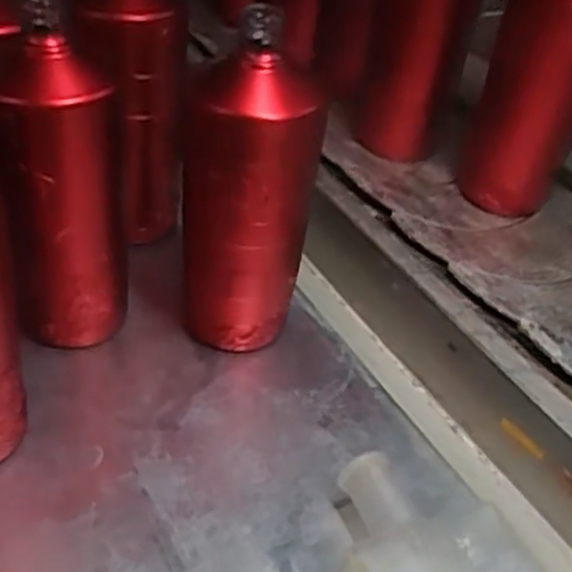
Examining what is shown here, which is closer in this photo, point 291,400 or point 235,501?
point 235,501

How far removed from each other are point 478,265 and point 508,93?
164mm

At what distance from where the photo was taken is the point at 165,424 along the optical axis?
0.448 metres

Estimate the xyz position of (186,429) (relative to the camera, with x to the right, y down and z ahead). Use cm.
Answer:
(-6.5, 9.4, 44.9)

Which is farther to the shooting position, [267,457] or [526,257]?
[526,257]

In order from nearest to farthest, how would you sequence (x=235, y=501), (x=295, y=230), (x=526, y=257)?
(x=235, y=501) < (x=295, y=230) < (x=526, y=257)

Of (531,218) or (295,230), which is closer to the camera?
(295,230)

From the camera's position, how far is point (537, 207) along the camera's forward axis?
2.246 ft

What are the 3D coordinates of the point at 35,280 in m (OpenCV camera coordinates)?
(-0.163, -0.003, 0.456)

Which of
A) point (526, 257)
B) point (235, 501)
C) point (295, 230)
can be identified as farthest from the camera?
point (526, 257)

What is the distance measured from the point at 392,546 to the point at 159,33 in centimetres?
39.0

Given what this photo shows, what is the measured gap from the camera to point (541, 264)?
0.596m

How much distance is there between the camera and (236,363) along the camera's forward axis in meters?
0.508

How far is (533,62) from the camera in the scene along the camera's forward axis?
624 mm

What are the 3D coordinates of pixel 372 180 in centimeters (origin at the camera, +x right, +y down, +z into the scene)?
(7.8, -9.3, 67.9)

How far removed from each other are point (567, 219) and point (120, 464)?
450 mm

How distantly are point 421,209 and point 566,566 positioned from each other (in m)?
0.336

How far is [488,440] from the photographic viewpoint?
504 mm

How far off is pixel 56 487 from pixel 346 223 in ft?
1.080

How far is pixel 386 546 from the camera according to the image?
33.8 centimetres

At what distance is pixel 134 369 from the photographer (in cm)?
48.1

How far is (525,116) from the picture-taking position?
644 millimetres

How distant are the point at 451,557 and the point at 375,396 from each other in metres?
0.168
